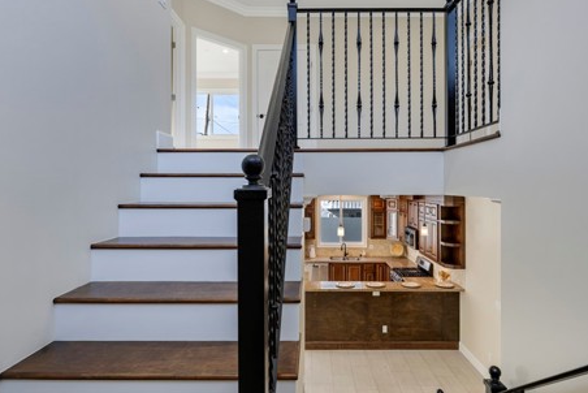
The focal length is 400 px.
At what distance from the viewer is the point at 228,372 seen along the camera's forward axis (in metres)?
1.36

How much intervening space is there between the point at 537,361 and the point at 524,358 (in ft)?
0.42

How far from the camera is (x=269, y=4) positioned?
5.84m

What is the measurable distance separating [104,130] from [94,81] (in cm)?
26

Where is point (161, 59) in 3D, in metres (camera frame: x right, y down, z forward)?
(-1.02, -1.06, 3.06)

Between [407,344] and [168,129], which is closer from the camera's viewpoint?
[168,129]

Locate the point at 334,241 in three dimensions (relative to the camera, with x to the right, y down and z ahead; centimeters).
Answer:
(93, 100, 898)

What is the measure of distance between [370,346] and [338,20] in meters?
5.01

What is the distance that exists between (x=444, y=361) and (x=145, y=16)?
213 inches

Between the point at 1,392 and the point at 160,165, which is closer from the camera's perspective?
the point at 1,392

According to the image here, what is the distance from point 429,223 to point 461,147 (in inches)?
151

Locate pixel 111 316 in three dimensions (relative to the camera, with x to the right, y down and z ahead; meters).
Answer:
(-0.74, 0.48, 1.65)

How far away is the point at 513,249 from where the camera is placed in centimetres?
216

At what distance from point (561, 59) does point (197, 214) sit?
1.92m

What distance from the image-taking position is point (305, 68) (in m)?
6.04

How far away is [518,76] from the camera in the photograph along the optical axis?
205cm

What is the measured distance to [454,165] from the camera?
9.53 ft

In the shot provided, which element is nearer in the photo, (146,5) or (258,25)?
(146,5)

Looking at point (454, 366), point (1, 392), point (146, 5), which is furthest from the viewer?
point (454, 366)

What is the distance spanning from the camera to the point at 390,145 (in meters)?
6.13

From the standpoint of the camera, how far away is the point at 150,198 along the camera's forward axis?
8.60 feet

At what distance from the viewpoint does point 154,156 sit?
2.88m

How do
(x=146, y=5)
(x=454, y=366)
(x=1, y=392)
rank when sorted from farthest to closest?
(x=454, y=366) > (x=146, y=5) > (x=1, y=392)
